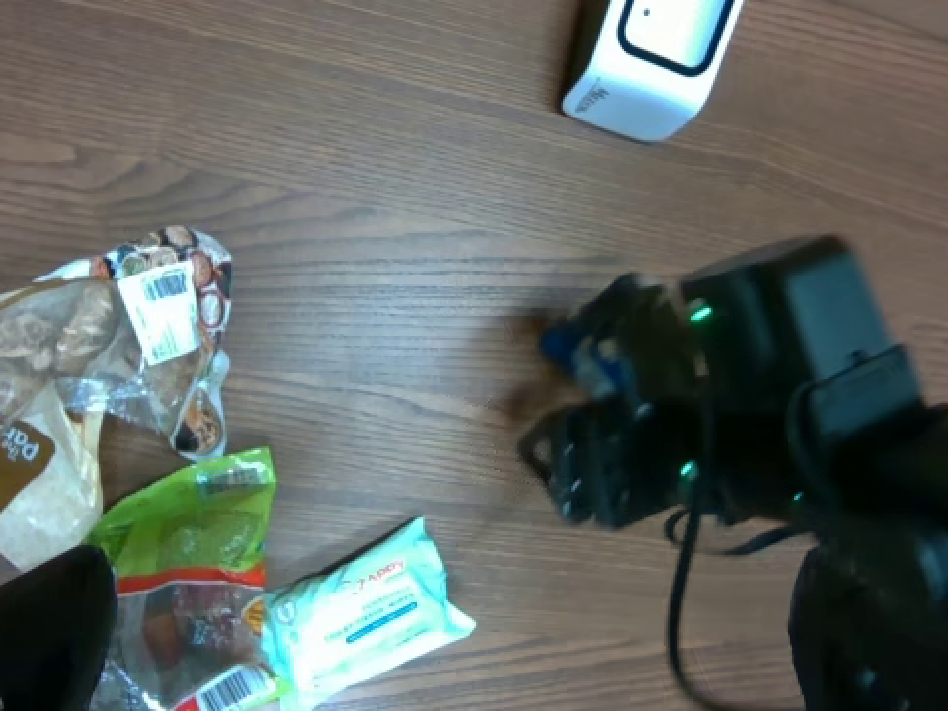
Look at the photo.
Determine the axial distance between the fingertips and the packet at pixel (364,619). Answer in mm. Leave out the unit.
218
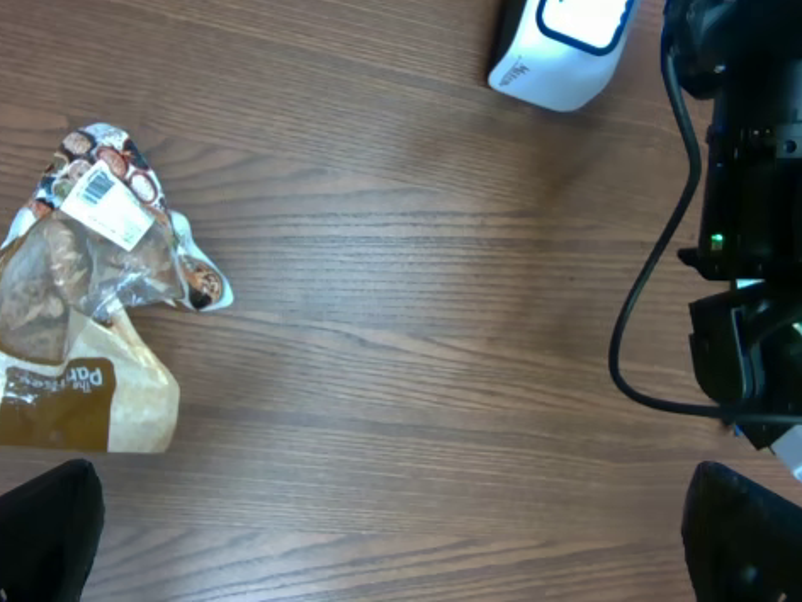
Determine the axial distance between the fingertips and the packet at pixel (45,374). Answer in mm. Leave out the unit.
217
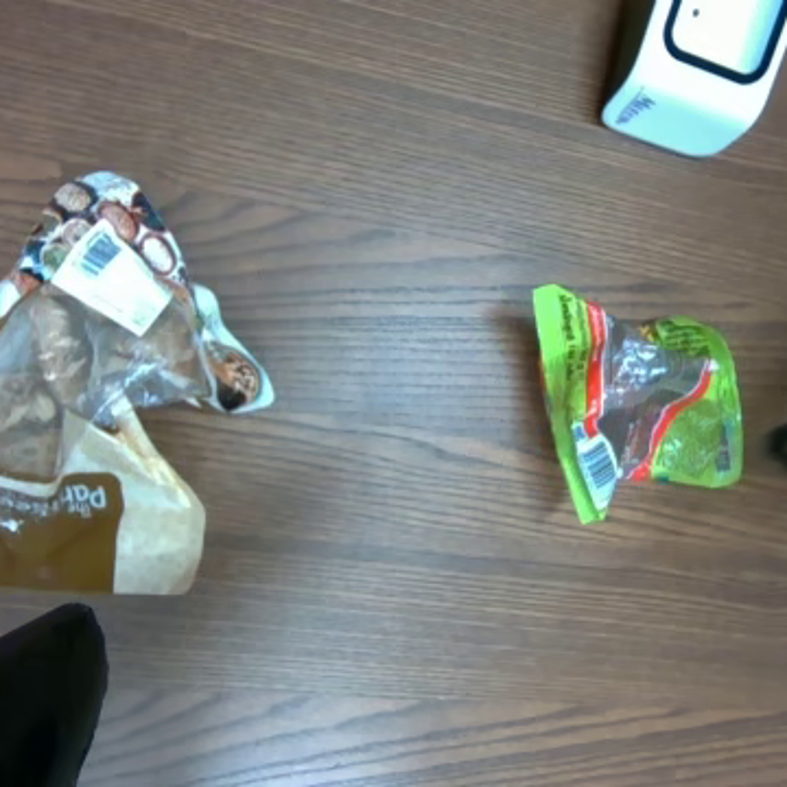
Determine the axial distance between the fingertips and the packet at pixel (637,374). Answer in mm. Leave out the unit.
306
